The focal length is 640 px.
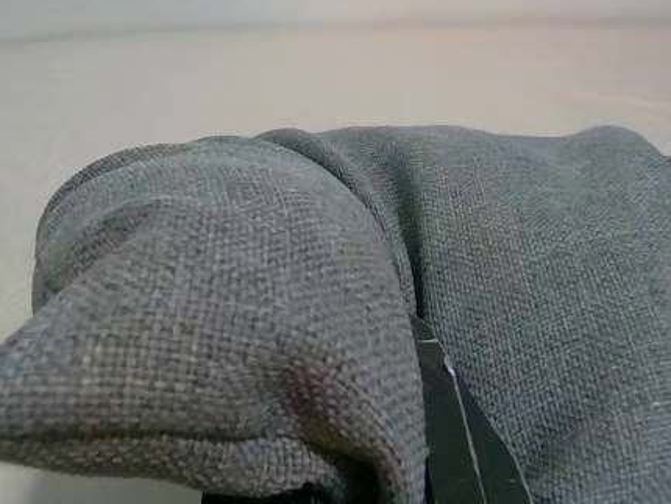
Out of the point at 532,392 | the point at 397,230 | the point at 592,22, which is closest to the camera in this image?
the point at 532,392

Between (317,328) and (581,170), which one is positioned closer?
(317,328)

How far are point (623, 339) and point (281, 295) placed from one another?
0.172 feet

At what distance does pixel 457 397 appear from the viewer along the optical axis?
0.249ft

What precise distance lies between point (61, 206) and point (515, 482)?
70mm

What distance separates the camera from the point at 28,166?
22.00 inches

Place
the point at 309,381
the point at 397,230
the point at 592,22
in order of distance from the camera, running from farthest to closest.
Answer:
the point at 592,22 > the point at 397,230 > the point at 309,381

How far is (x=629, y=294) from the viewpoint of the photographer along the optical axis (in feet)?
0.310

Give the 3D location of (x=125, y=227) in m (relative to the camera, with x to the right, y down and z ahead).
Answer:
(-0.023, -0.003, 0.069)

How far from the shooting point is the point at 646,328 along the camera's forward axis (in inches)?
3.52

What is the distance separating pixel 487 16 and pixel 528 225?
91.5 cm

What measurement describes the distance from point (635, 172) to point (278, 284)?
0.094 meters

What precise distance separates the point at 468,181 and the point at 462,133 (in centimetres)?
2.4

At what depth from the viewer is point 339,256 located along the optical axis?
6.9 cm

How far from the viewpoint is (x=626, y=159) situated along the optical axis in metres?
0.134

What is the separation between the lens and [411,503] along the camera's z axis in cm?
6.2

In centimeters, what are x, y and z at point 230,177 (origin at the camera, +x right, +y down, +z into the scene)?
(-1.3, -0.9, 7.5)

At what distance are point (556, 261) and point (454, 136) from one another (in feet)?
0.146

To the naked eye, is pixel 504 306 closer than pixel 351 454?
No

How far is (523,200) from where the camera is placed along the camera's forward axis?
11.4 cm

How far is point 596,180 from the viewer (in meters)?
0.124

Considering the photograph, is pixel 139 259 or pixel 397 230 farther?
pixel 397 230

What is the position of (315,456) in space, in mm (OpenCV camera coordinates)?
(-2, 20, 62)
